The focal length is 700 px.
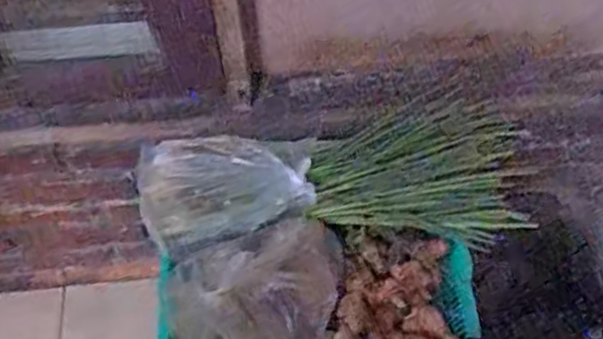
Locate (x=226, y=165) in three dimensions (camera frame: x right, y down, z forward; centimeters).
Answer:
(-9.5, -0.5, 90.4)

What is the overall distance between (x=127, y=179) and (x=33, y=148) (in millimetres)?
140

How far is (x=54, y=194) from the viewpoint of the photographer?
1.119 meters

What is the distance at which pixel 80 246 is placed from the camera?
128.8 cm

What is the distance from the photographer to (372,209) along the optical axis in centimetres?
92.2

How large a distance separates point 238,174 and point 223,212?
51 mm

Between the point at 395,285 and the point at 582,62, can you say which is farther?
the point at 582,62

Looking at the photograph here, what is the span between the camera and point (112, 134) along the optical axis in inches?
40.48

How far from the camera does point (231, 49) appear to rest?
3.290ft

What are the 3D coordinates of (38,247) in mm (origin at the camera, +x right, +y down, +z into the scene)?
(-467, 139, 1275)

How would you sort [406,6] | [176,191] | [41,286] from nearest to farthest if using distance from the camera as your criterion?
[176,191], [406,6], [41,286]

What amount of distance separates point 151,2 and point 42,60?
16.8 cm

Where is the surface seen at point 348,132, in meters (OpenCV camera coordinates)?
(0.066, -0.052, 0.990)

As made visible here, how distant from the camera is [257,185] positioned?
0.899m

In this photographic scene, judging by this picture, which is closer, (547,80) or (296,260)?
(296,260)

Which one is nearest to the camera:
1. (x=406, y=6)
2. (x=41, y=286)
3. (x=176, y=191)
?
(x=176, y=191)

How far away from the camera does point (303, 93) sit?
105.6cm

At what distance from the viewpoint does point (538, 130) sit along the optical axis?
3.766 feet

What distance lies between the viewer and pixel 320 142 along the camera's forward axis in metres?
0.965

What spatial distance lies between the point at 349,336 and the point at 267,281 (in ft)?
0.469

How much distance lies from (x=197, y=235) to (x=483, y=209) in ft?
1.224

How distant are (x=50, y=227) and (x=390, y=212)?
61.9 cm

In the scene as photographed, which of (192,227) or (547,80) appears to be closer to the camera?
(192,227)
